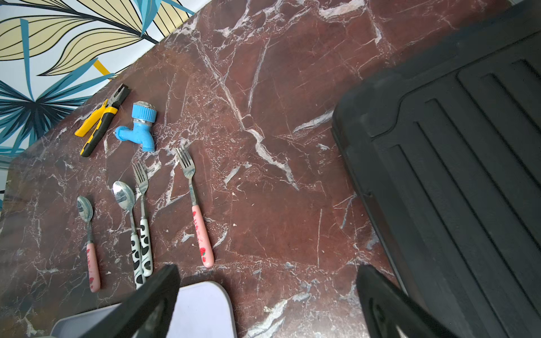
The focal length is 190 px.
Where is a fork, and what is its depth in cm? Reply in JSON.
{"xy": [183, 155], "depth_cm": 32.0}
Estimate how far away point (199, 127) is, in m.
0.323
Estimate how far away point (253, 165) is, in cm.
27.0
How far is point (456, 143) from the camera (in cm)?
12.8
